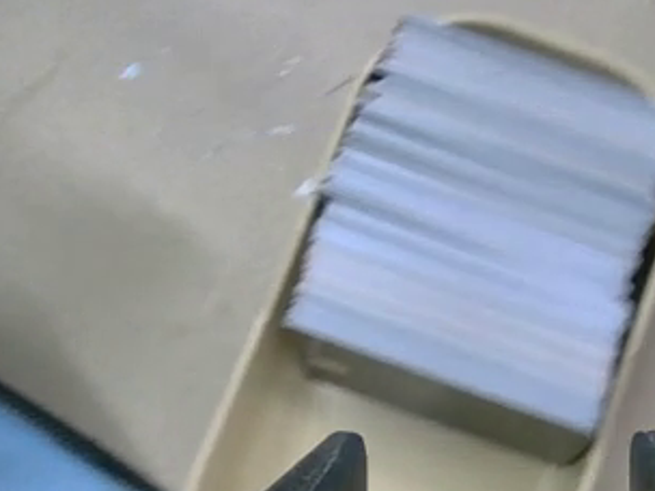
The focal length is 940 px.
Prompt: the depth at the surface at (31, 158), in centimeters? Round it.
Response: About 33 cm.

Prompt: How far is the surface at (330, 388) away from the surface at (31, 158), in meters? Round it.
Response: About 0.13 m.

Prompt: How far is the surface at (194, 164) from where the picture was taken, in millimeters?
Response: About 324 mm.

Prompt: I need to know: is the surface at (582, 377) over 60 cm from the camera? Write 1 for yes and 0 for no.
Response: 0

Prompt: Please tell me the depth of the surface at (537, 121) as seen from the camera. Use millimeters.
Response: About 251 mm.

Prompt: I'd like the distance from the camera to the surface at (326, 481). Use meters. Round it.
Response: About 0.12 m.

